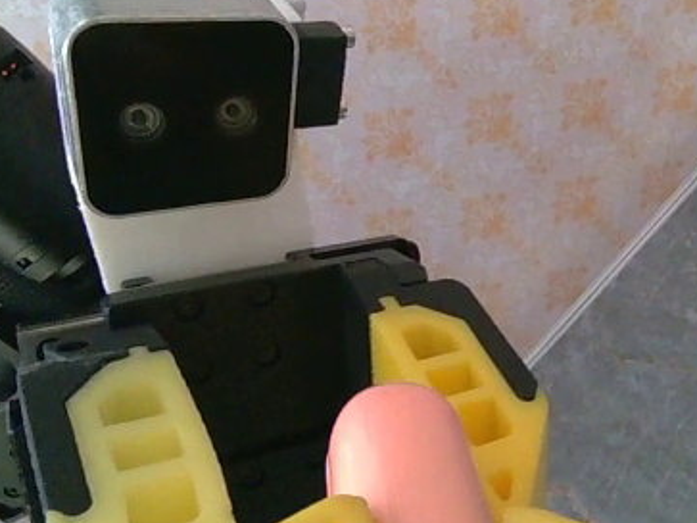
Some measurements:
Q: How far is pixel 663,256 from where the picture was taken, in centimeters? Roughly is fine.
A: The z-distance from the camera to pixel 663,256 is 61 centimeters.
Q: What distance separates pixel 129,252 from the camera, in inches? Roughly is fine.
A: Relative to the camera, pixel 129,252 sits at a depth of 7 inches.
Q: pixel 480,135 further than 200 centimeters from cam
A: No.
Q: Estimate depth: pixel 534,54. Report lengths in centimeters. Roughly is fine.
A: Relative to the camera, pixel 534,54 sits at a depth of 67 centimeters.
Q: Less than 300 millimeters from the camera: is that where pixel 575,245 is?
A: No.
